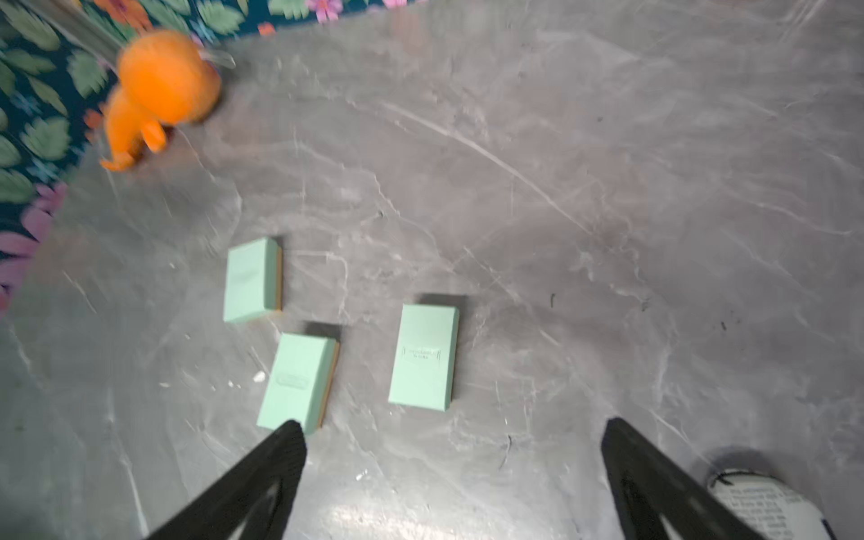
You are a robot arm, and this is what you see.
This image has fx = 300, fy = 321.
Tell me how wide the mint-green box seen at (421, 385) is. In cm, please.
5.2
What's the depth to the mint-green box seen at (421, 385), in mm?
256
